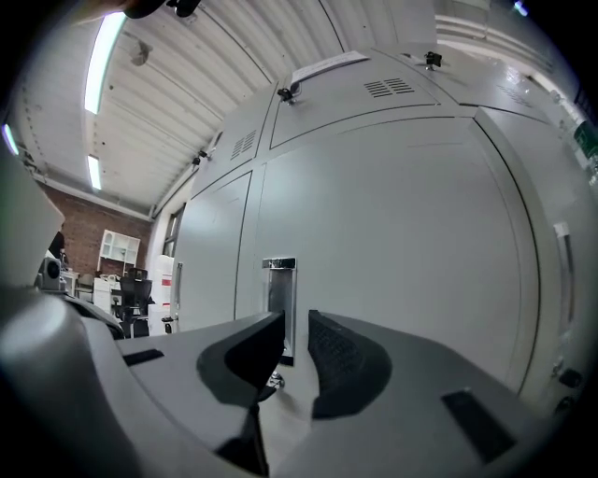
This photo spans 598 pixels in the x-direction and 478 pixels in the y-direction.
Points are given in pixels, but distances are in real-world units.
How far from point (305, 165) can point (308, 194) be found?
0.043 m

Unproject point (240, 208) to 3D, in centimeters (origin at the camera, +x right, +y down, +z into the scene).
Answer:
(-8.4, -4.6, 19.4)

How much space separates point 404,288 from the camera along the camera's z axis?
0.084 meters

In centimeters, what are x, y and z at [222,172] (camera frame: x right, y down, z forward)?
(-16.2, -14.6, 26.4)

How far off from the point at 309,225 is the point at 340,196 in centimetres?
4.0

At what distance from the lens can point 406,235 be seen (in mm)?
91

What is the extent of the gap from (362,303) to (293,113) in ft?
0.992

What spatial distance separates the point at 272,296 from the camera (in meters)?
0.133

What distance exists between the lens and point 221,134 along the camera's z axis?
1.201 feet

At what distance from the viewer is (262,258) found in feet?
0.496

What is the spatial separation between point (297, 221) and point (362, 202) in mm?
63

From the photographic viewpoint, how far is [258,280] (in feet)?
0.479

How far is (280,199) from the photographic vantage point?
0.522 feet

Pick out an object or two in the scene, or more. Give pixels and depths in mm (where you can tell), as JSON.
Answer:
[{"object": "brick wall", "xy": [80, 233]}, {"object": "locker door", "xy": [393, 244], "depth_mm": 94}]

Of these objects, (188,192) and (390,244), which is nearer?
(390,244)

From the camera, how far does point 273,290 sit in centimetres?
13.4

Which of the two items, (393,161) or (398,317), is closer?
(398,317)

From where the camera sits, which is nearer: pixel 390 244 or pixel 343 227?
pixel 390 244
